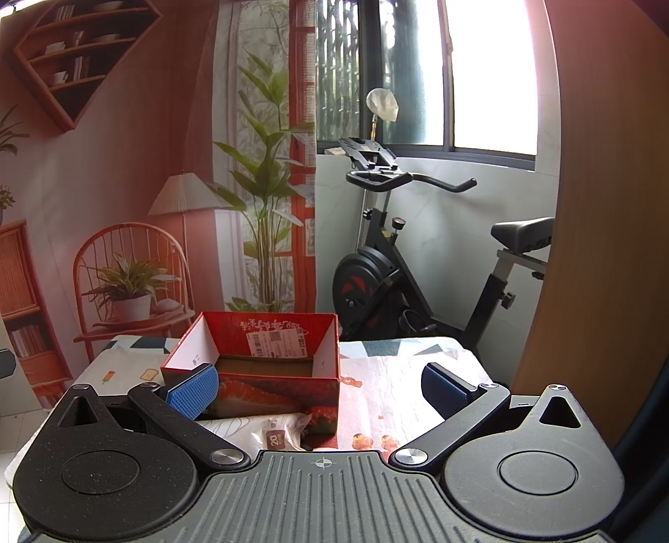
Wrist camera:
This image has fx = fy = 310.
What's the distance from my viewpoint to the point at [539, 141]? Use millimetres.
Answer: 815mm
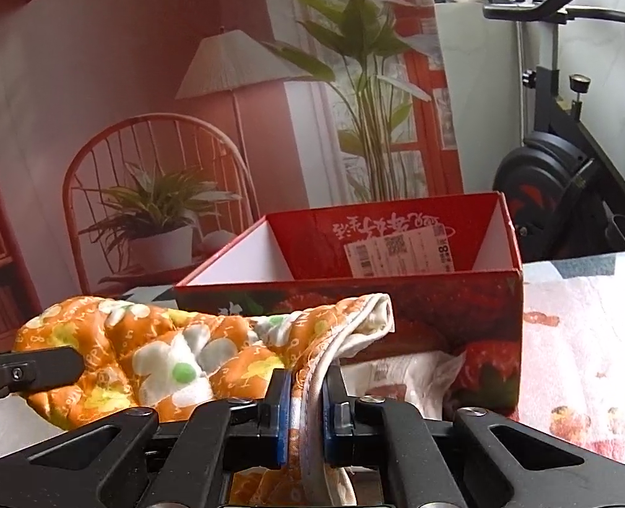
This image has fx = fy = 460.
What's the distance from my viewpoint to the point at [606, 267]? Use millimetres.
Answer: 547mm
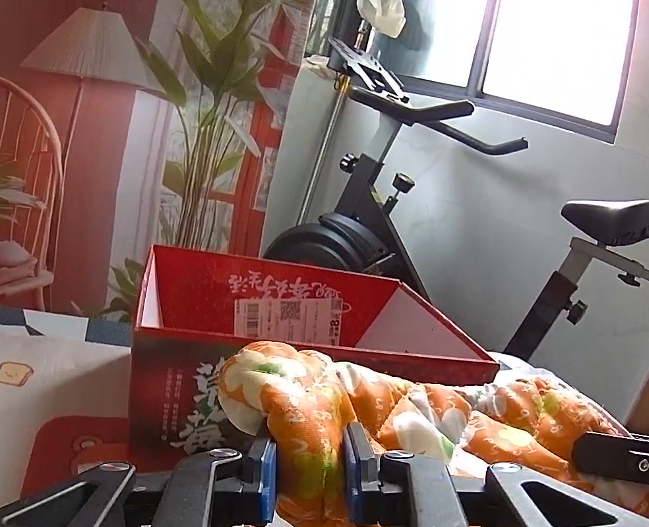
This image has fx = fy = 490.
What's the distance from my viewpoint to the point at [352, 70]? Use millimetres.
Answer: 1179mm
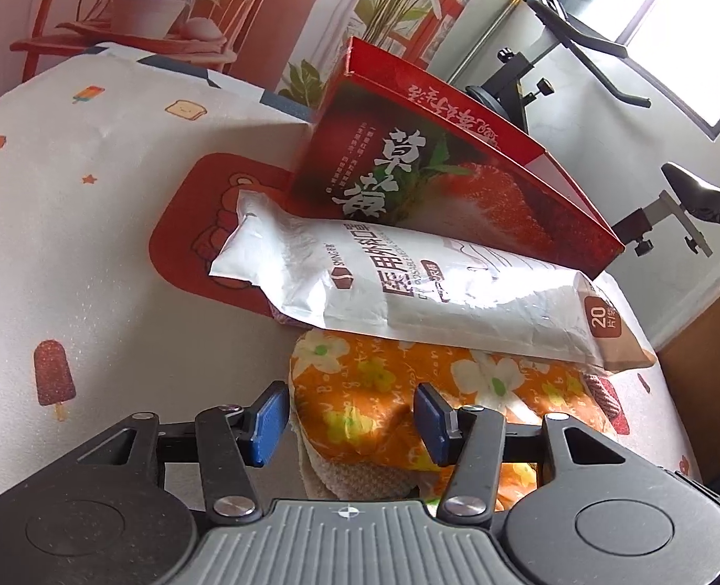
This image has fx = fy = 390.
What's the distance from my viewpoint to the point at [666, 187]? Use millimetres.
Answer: 902mm
